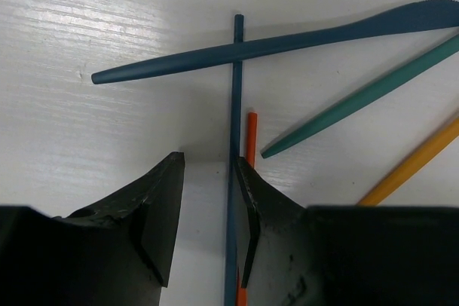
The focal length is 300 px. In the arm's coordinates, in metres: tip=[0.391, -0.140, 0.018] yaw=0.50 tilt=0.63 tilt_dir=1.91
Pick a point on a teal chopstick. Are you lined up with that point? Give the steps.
Teal chopstick: pixel (406, 72)
Where the gripper would land if it went straight down: (205, 157)
Error right in the picture ≈ 0.100 m
Error up in the picture ≈ 0.043 m
Picture right, in the arm's axes = (cos(yaw), sin(yaw)) = (cos(0.50), sin(0.50)) = (0.878, 0.479)
Picture up, in the arm's axes = (-sin(yaw), cos(yaw)) = (-0.479, 0.878)
Move = error right * picture right + error up * picture up = 0.100 * (0.878, 0.479) + 0.043 * (-0.479, 0.878) = (0.067, 0.086) m
Target = tip + move = (0.391, -0.140) + (0.067, 0.086) = (0.458, -0.054) m
Distance to move = sqrt(0.067^2 + 0.086^2) = 0.109 m
Lined up (within 0.02 m)? 0.109 >= 0.02, so no
